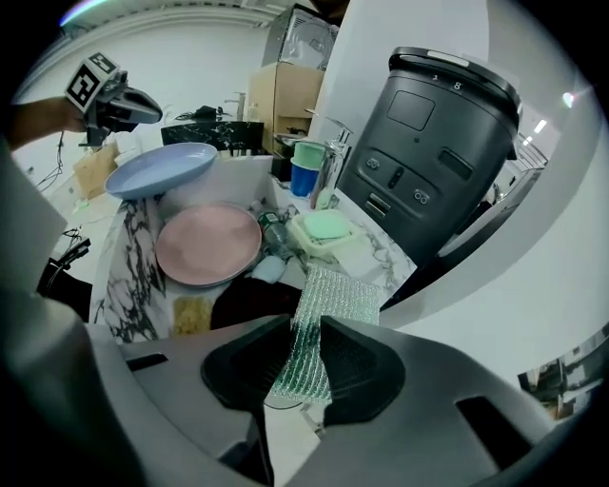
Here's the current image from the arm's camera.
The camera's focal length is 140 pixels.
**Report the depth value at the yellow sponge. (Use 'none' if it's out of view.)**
19.9 centimeters.

